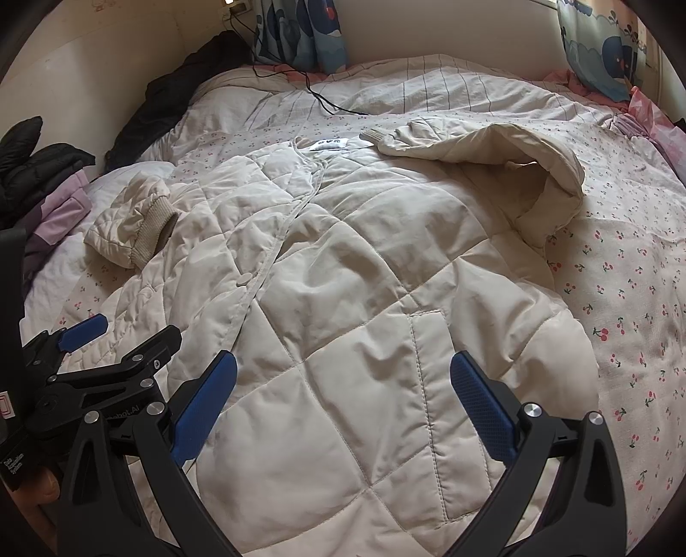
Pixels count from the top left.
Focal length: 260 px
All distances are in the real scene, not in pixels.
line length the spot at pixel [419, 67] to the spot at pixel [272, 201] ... 715 mm
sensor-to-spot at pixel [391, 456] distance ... 133 mm
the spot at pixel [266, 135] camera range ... 535 mm
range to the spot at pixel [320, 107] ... 552 mm
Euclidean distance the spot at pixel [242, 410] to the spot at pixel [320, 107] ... 652 mm
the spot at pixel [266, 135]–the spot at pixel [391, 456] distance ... 635 mm
